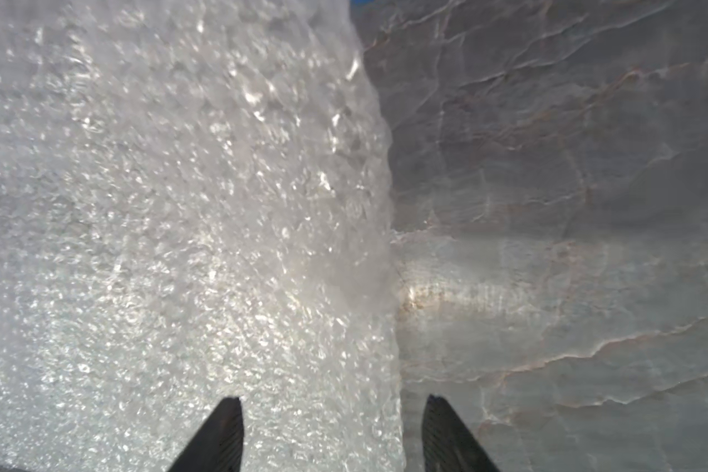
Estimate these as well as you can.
Left or right of the gripper: the bubble wrap at (90, 136)?
left
How much does the wrist need to advance for the fingertips to be even with the bubble wrap at (90, 136), in inches? Number only.
3.5
Going by the picture from the wrist, should the gripper shift up or shift down to point at the bubble wrap at (90, 136)?
up
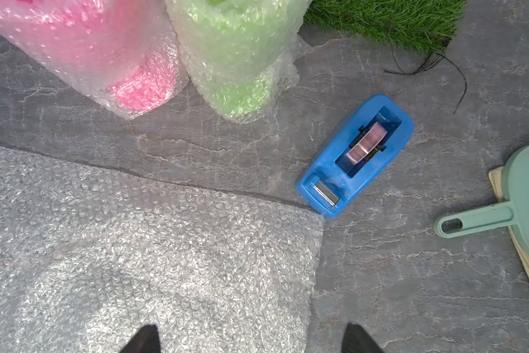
Left or right of the gripper: the blue tape dispenser at (370, 137)?
right
How much does the wrist need to advance for the fingertips to be even with the blue tape dispenser at (370, 137), in inches? Number only.
7.4
